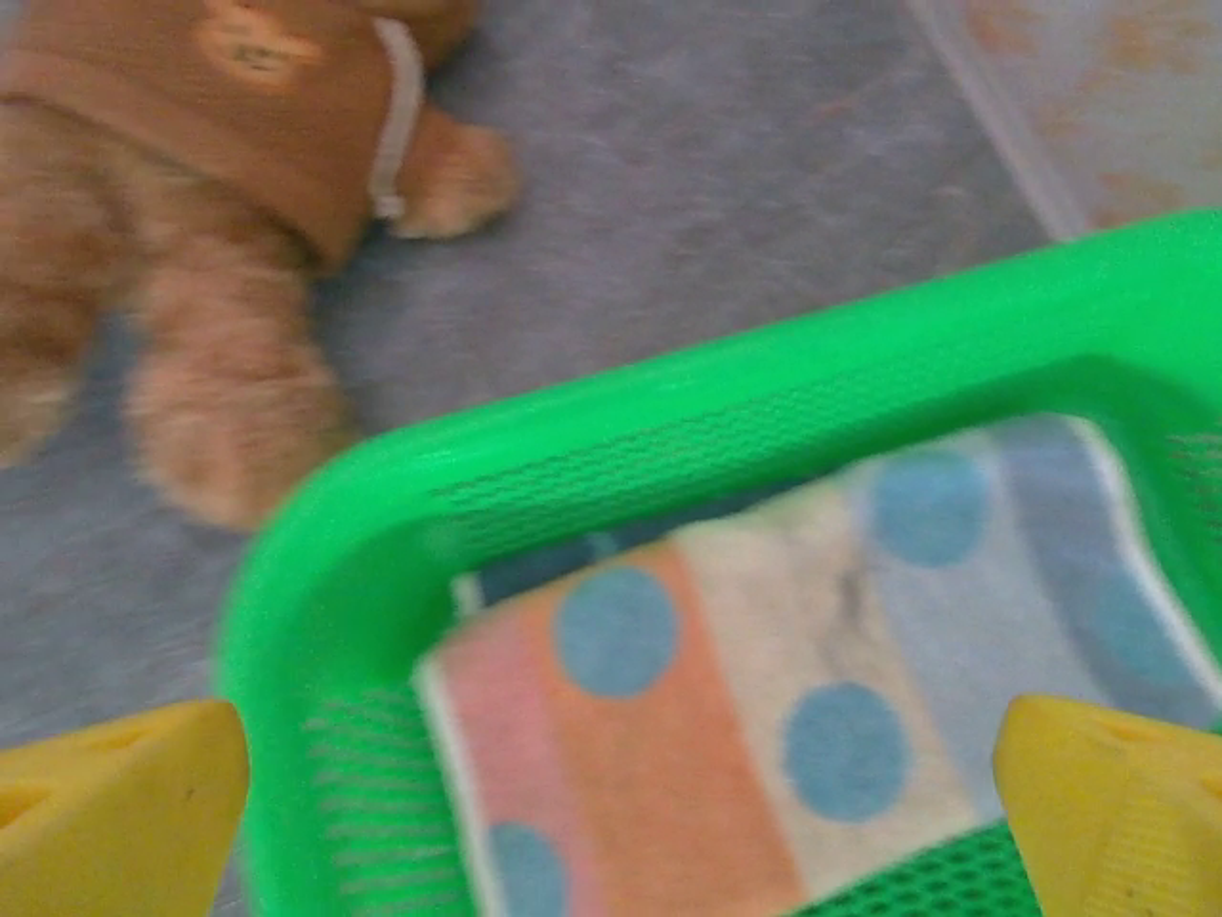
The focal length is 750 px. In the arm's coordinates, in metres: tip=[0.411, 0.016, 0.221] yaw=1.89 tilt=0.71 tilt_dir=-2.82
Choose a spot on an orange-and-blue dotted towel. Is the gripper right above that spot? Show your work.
Orange-and-blue dotted towel: at (739, 715)
Spot straight below the gripper: (619, 677)
Error right in the picture ≈ 0.041 m
Error up in the picture ≈ -0.013 m
Picture right, in the arm's axes = (cos(yaw), sin(yaw)) = (cos(1.89), sin(1.89)) = (-0.314, 0.949)
Picture up, in the arm's axes = (-sin(yaw), cos(yaw)) = (-0.949, -0.314)
Move = error right × picture right + error up × picture up = 0.041 × (-0.314, 0.949) + (-0.013) × (-0.949, -0.314) = (-0.001, 0.043) m
Goal = tip + move = (0.411, 0.016) + (-0.001, 0.043) = (0.410, 0.059) m
Length of the move = √((-0.001)² + 0.043²) = 0.043 m
Lined up (within 0.02 m)? 0.043 ≥ 0.02, so no
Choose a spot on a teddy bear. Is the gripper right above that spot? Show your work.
Teddy bear: at (205, 151)
Spot straight below the gripper: (619, 677)
Error right in the picture ≈ -0.140 m
Error up in the picture ≈ 0.172 m
Picture right, in the arm's axes = (cos(yaw), sin(yaw)) = (cos(1.89), sin(1.89)) = (-0.314, 0.949)
Picture up, in the arm's axes = (-sin(yaw), cos(yaw)) = (-0.949, -0.314)
Move = error right × picture right + error up × picture up = -0.140 × (-0.314, 0.949) + 0.172 × (-0.949, -0.314) = (-0.119, -0.187) m
Goal = tip + move = (0.411, 0.016) + (-0.119, -0.187) = (0.292, -0.171) m
Length of the move = √((-0.119)² + (-0.187)²) = 0.222 m
Lined up (within 0.02 m)? 0.222 ≥ 0.02, so no
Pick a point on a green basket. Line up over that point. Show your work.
Green basket: at (1100, 329)
Spot straight below the gripper: (619, 677)
Error right in the picture ≈ 0.164 m
Error up in the picture ≈ 0.115 m
Picture right, in the arm's axes = (cos(yaw), sin(yaw)) = (cos(1.89), sin(1.89)) = (-0.314, 0.949)
Picture up, in the arm's axes = (-sin(yaw), cos(yaw)) = (-0.949, -0.314)
Move = error right × picture right + error up × picture up = 0.164 × (-0.314, 0.949) + 0.115 × (-0.949, -0.314) = (-0.161, 0.120) m
Goal = tip + move = (0.411, 0.016) + (-0.161, 0.120) = (0.250, 0.136) m
Length of the move = √((-0.161)² + 0.120²) = 0.201 m
Lined up already (within 0.02 m)? 0.201 ≥ 0.02, so no
